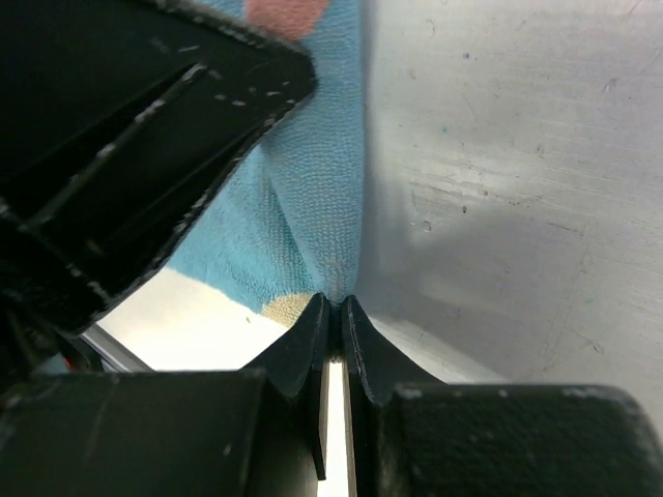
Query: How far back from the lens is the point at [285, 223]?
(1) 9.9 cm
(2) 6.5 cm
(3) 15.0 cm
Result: (3)
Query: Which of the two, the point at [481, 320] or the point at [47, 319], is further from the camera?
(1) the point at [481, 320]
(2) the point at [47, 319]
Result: (1)
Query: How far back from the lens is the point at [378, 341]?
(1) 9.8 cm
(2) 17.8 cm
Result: (1)
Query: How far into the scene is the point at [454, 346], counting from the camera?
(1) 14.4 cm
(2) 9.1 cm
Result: (1)
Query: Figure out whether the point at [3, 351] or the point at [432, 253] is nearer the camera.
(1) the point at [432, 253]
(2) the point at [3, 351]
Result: (2)
